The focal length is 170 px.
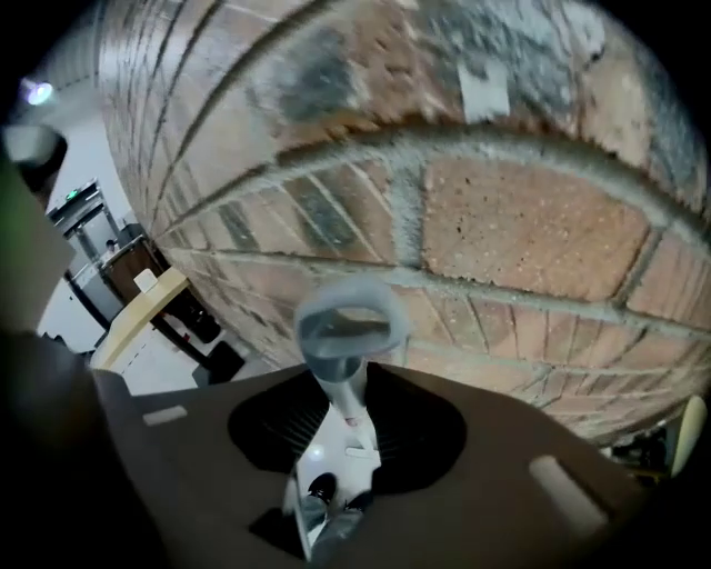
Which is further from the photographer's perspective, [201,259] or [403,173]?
[201,259]

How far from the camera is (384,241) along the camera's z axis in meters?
0.08

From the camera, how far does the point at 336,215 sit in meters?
0.08

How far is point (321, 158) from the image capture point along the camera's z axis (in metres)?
0.06

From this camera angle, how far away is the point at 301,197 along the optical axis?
79 millimetres

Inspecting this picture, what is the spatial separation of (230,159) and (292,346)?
30.1 cm

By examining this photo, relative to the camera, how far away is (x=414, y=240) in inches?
2.76

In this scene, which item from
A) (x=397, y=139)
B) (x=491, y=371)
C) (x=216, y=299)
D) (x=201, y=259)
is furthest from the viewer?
(x=216, y=299)

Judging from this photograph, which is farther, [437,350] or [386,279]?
[437,350]

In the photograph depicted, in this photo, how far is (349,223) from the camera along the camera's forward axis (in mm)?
79

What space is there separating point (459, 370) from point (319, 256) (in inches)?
5.75

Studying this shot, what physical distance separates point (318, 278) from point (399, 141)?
0.313ft

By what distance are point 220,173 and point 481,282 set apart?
0.18 m

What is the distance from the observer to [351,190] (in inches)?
2.63

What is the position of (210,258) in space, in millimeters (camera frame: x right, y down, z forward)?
(-230, -38, 216)

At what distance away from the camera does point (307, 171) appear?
0.224 ft

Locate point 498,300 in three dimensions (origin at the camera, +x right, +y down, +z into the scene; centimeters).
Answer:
(7.1, 0.9, 6.8)

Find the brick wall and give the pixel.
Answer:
[522, 223]
